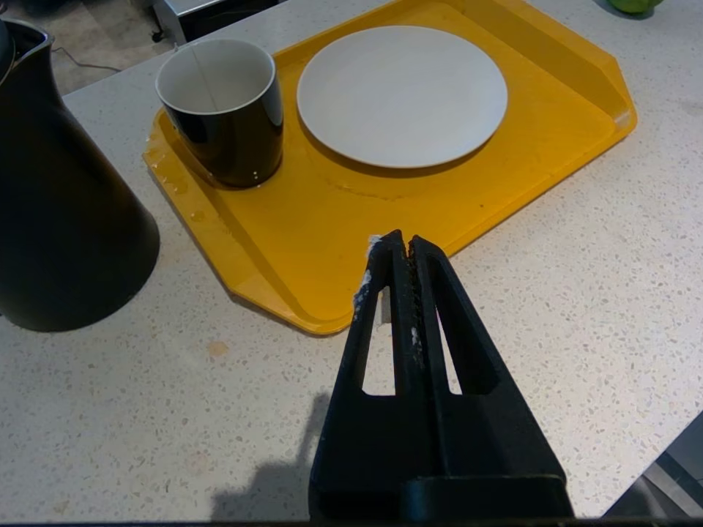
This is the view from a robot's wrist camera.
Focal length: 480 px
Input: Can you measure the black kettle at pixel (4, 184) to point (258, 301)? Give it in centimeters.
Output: About 16.9 cm
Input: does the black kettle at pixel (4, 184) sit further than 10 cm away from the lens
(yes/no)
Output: Yes
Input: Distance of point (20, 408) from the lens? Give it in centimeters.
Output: About 35.1 cm
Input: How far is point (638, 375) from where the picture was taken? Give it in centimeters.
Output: About 34.4 cm
